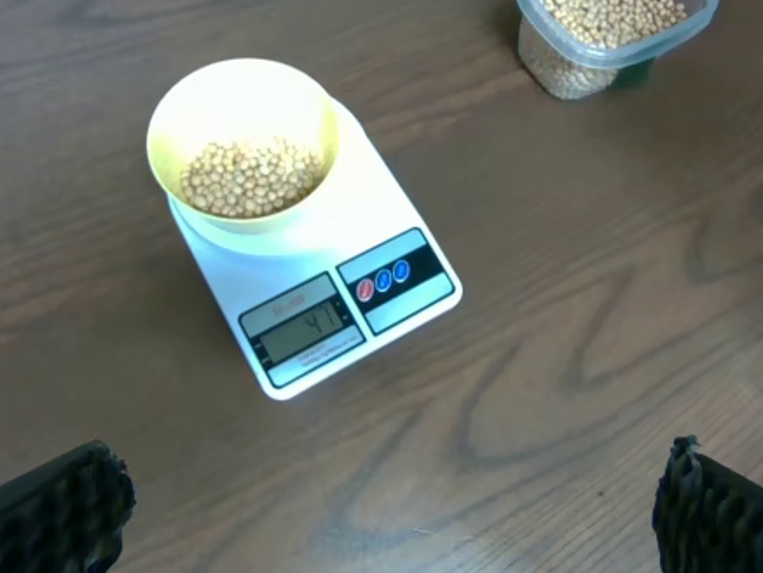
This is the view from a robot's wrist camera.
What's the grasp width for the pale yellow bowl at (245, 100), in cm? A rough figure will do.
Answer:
12 cm
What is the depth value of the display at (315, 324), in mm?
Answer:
373 mm
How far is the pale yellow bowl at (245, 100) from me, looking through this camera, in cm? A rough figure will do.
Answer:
38 cm
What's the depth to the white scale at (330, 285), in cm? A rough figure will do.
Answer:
38 cm
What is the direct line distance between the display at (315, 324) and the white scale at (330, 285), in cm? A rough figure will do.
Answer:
3 cm
